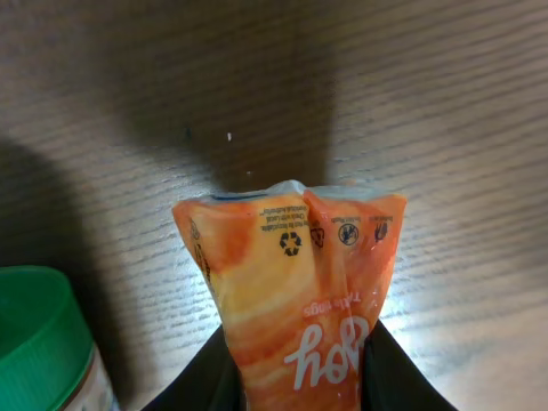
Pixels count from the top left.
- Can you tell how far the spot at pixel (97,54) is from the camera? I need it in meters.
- Somewhere near 0.109 meters.
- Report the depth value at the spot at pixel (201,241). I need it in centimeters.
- The camera is 7.1 centimeters from the spot at pixel (201,241).
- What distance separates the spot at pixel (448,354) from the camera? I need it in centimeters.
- Somewhere near 15.2 centimeters.
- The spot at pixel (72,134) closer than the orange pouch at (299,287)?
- nope
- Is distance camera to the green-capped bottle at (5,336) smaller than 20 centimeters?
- yep
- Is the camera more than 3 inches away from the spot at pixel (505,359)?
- yep
